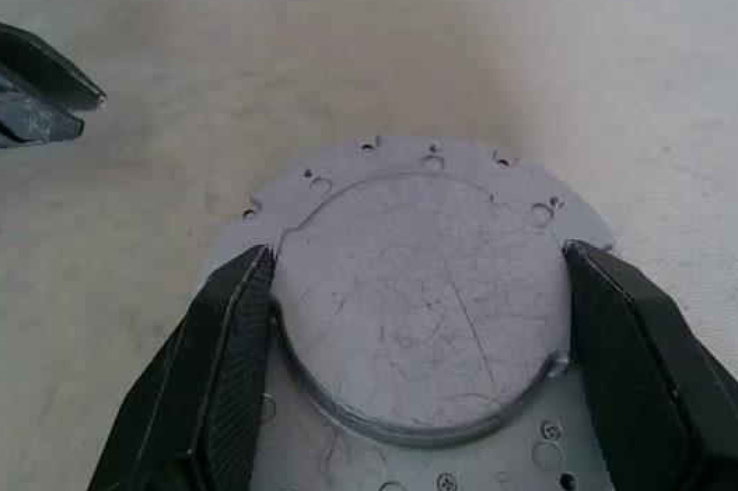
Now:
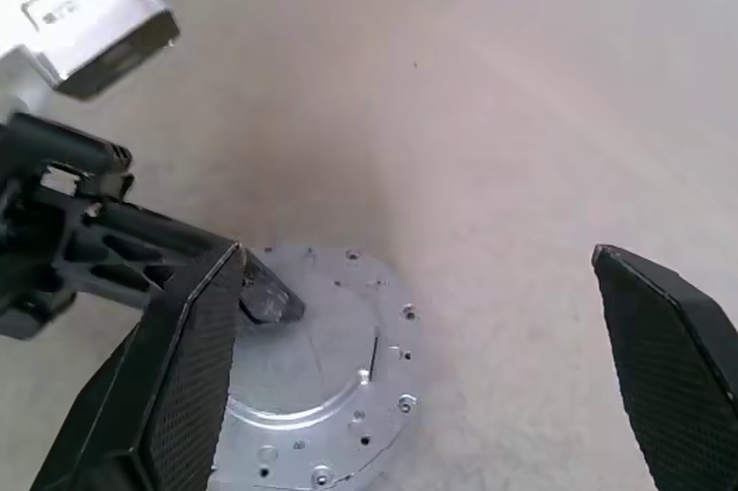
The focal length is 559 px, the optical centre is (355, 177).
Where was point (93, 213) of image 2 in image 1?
moved
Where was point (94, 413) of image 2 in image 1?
on the gripper
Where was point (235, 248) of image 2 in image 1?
on the gripper
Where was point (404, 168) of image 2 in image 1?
[524, 37]
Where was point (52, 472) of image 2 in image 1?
on the gripper
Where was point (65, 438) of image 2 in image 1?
on the gripper
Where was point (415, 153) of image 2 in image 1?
[537, 17]
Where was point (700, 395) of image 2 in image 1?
on the gripper
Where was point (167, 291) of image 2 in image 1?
on the gripper
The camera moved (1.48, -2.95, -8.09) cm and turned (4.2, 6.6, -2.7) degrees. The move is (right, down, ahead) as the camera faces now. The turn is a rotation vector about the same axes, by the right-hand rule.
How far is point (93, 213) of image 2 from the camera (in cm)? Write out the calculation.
Match in image 1: it moved, so can't triangulate
Depth ≈ 15.9 cm
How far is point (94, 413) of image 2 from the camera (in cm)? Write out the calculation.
Match in image 1: it moves with the camera, so can't triangulate
Depth ≈ 6.4 cm
